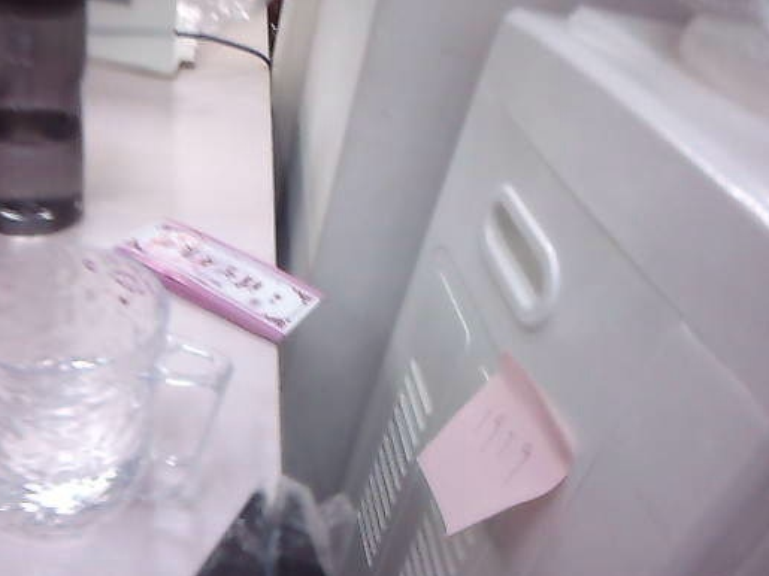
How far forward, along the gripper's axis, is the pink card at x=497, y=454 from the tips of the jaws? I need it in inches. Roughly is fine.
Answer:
6
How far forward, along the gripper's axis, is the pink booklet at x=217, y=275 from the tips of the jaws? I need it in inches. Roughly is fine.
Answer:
12
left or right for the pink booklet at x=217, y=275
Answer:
left
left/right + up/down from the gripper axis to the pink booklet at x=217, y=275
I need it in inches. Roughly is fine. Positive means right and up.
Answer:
-3, -6
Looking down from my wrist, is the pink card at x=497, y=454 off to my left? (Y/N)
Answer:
N.
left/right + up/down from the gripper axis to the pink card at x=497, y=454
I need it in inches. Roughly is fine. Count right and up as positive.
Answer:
3, -6
